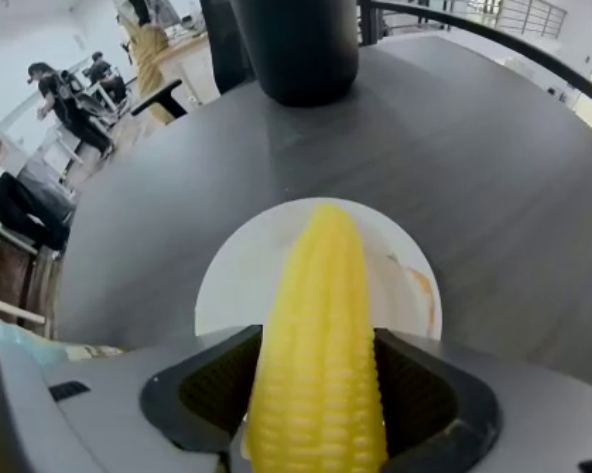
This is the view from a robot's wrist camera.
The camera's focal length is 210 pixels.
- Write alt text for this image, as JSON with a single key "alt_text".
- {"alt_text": "A gripper holds a yellow corn cob above a white plate on a dark grey table, with people in the background."}
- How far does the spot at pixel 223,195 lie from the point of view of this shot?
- Maybe 20.5 centimetres.
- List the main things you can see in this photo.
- Corn cob, plate, table, gripper, dark container, people
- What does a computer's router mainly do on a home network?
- Passes data between devices and the internet
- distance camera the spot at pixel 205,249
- Around 18.2 centimetres.
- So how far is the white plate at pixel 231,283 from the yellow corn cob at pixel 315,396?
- About 10.0 centimetres, straight-line.
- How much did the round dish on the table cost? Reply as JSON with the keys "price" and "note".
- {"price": null, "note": "The photo doesn't show what the dish cost, so I can't tell."}
